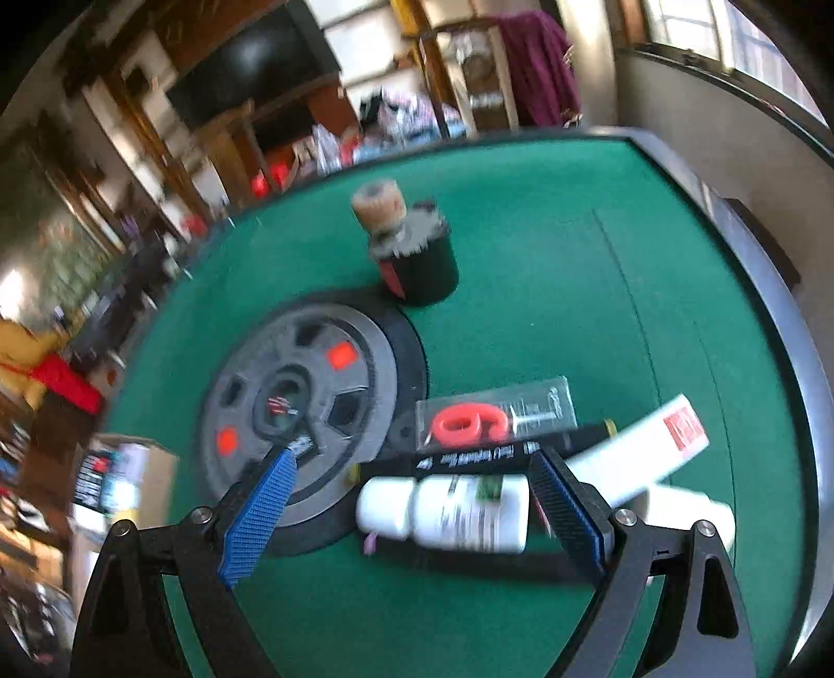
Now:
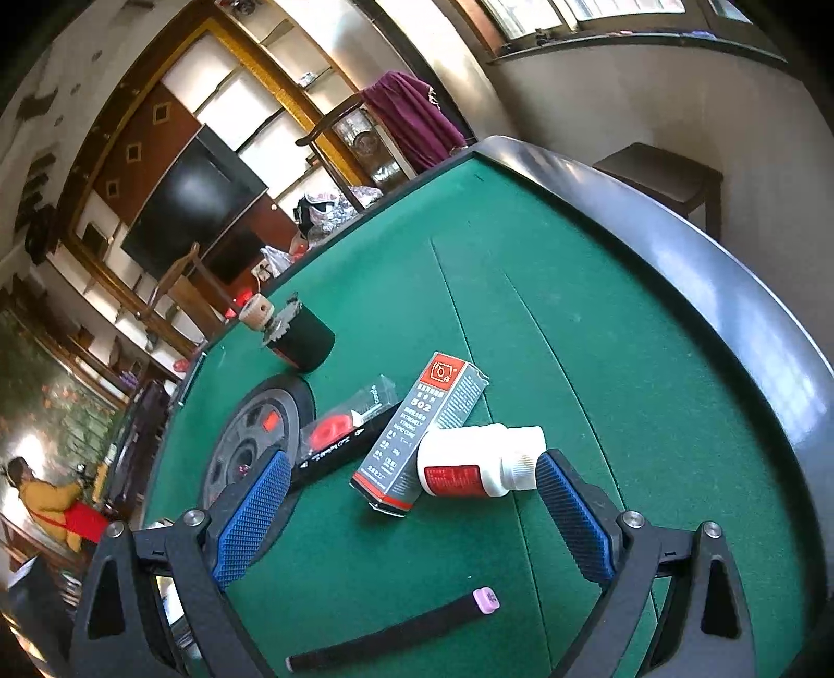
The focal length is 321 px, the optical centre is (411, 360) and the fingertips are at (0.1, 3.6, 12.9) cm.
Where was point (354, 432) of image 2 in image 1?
[521, 444]
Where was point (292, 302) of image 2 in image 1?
[421, 209]
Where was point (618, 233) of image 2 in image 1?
[773, 317]
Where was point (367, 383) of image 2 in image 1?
[536, 376]
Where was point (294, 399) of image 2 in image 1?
[387, 338]
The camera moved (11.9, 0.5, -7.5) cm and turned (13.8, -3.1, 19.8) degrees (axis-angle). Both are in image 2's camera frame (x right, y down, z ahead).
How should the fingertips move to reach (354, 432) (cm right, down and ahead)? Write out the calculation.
Match in image 1: (521, 444)
Lens distortion: small
Without the rotation = (521, 444) rotated by (-13.8, 3.1, -19.8) degrees = (589, 483)
Disparity in x = 589 - 354 = 235 px
Pixels from centre = 589 - 411 = 178 px
Depth = (focal length * move right - pixels from centre * move ahead) / disparity = (321 * 11.9 - 178 * (-7.5)) / 235 = (3819.9 - (-1335)) / 235 = 5154.9 / 235 = 21.9 cm
Right of the camera ≈ -4.1 cm
Down from the camera ≈ 5.1 cm
From the fingertips = (right, down, depth) - fingertips = (-4.1, 5.1, 21.9) - (0.1, 3.6, 12.9) = (-4.2, 1.5, 9.0) cm
Would closing now pinch that exact spot? no
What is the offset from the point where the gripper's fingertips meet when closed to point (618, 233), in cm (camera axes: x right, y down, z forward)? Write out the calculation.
Match in image 1: (773, 317)
Lens distortion: too large to triangulate
Depth by eye ≈ 18.7 cm
Right of the camera ≈ 15.3 cm
Down from the camera ≈ -9.3 cm
From the fingertips = (right, down, depth) - fingertips = (15.3, -9.3, 18.7) - (0.1, 3.6, 12.9) = (15.2, -12.9, 5.8) cm
Would closing now pinch that exact spot? no
